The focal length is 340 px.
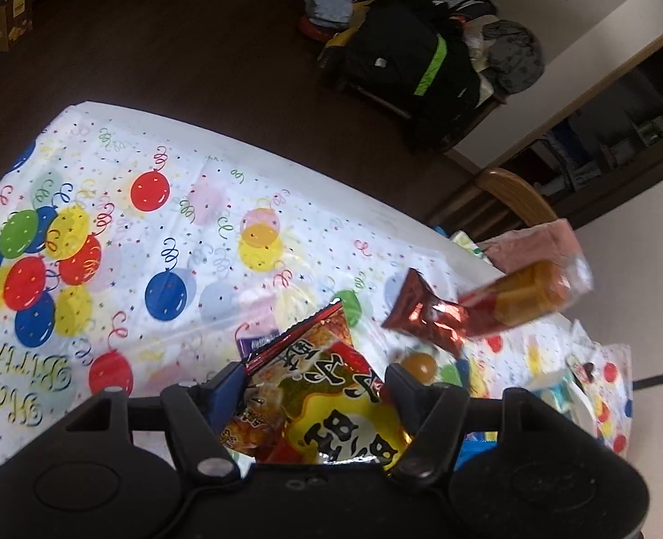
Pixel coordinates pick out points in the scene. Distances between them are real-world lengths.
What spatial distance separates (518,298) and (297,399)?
12.84 inches

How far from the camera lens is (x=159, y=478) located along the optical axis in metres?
0.050

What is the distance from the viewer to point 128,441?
60mm

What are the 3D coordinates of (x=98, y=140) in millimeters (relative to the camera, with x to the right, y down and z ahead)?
(-252, -147, 291)

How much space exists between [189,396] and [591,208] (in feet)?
9.879

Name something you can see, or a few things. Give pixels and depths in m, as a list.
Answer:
- wooden chair [512, 198]: 0.712 m

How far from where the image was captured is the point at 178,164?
0.328 meters

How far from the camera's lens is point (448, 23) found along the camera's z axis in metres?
1.344

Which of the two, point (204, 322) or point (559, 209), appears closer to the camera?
point (204, 322)

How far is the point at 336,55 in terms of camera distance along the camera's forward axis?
1613 millimetres

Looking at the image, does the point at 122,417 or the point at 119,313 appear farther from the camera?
the point at 119,313

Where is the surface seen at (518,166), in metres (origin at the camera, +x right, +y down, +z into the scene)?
(1.715, -0.965, 2.689)

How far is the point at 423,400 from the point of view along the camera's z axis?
105 millimetres

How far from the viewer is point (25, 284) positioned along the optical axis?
210mm

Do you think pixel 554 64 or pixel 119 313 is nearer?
pixel 119 313

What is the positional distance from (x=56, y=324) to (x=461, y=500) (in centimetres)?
30.6

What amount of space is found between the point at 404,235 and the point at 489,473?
40.8cm

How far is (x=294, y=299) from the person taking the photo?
0.335 m
